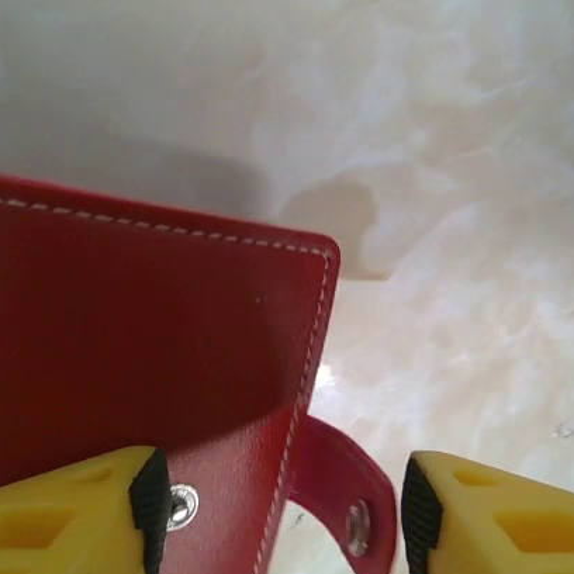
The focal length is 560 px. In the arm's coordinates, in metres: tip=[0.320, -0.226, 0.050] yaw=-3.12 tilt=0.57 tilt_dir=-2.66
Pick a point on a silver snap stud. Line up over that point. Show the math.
Silver snap stud: at (185, 497)
Where the gripper would land: (247, 438)
Error right in the image ~ -0.013 m
Error up in the image ~ -0.010 m
Image right, in the arm's axes = (cos(yaw), sin(yaw)) = (cos(-3.12), sin(-3.12)) = (-1.000, -0.022)
Image up, in the arm's axes = (-sin(yaw), cos(yaw)) = (0.022, -1.000)
Move = error right * image right + error up * image up = -0.013 * (-1.000, -0.022) + (-0.010) * (0.022, -1.000) = (0.013, 0.010) m
New position = tip + move = (0.320, -0.226) + (0.013, 0.010) = (0.333, -0.216) m
Length of the move = sqrt(0.013**2 + 0.010**2) = 0.016 m
Lined up already (within 0.02 m)? 0.016 < 0.02, so yes
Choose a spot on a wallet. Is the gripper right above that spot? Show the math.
Wallet: at (44, 328)
Where the gripper would land: (247, 438)
Error right in the image ~ -0.034 m
Error up in the image ~ 0.027 m
Image right, in the arm's axes = (cos(yaw), sin(yaw)) = (cos(-3.12), sin(-3.12)) = (-1.000, -0.022)
Image up, in the arm's axes = (-sin(yaw), cos(yaw)) = (0.022, -1.000)
Move = error right * image right + error up * image up = -0.034 * (-1.000, -0.022) + 0.027 * (0.022, -1.000) = (0.035, -0.026) m
New position = tip + move = (0.320, -0.226) + (0.035, -0.026) = (0.355, -0.252) m
Length of the move = sqrt(0.035**2 + (-0.026)**2) = 0.044 m
Lined up (within 0.02 m)? 0.044 >= 0.02, so no
